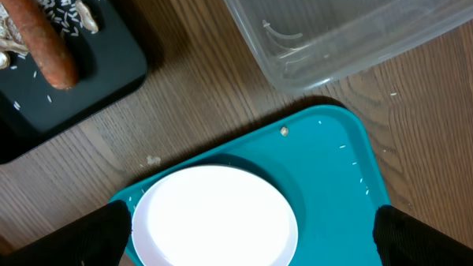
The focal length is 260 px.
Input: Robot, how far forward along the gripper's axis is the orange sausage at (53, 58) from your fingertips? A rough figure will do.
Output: 15 cm more.
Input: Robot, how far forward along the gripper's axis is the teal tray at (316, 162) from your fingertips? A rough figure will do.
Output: 17 cm more.
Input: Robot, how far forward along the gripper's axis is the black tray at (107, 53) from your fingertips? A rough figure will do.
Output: 17 cm more.
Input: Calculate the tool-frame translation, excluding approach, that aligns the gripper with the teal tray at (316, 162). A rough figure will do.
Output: Aligning the claw with the teal tray at (316, 162) in the gripper frame takes 7 cm to the right and 9 cm down.
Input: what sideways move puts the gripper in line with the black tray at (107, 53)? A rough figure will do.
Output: Probably 14 cm to the left.
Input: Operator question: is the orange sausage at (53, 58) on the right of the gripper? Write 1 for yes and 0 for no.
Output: 0
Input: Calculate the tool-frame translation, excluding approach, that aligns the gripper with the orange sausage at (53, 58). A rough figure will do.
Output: The gripper should go 17 cm to the left and 3 cm up.
